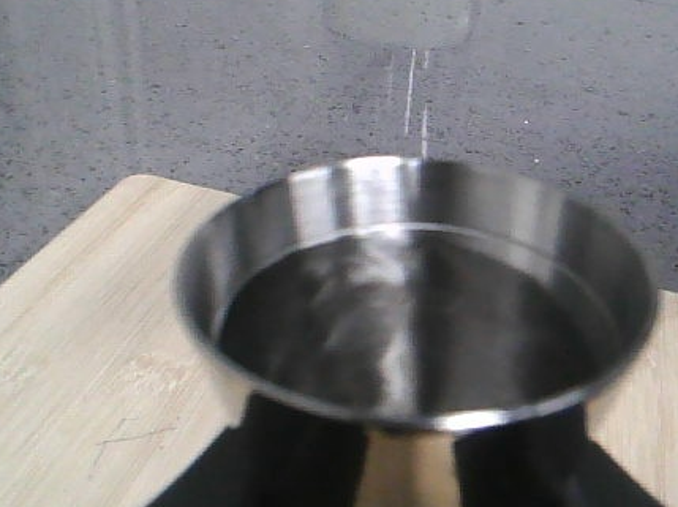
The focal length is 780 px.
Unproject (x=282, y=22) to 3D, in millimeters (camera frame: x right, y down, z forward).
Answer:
(-41, -166, 556)

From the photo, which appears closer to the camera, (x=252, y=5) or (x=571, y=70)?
(x=571, y=70)

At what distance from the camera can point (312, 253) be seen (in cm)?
10.2

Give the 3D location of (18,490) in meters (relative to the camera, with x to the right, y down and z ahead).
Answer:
(-0.080, 0.059, 0.210)

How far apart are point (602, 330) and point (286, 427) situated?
0.036m

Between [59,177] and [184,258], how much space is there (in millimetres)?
304

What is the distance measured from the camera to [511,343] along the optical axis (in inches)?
3.85

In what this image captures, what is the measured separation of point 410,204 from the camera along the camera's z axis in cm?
10.0

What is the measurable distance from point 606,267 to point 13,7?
540 mm

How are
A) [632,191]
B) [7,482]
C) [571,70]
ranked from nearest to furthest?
[7,482] → [632,191] → [571,70]

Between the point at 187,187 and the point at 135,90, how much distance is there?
0.462 feet

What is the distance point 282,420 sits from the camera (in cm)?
7.7

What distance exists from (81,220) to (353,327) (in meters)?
0.229

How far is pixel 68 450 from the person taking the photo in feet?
0.724

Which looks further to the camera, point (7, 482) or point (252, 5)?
point (252, 5)

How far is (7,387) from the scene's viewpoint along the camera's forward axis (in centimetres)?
23.8

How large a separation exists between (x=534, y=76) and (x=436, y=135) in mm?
124

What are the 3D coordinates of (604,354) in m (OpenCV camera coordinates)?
(0.029, 0.011, 0.085)

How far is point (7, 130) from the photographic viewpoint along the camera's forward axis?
0.399 meters

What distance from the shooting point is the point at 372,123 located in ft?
1.426

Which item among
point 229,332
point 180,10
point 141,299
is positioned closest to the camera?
point 229,332

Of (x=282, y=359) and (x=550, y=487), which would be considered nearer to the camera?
(x=550, y=487)

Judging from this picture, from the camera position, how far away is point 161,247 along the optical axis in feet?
0.977
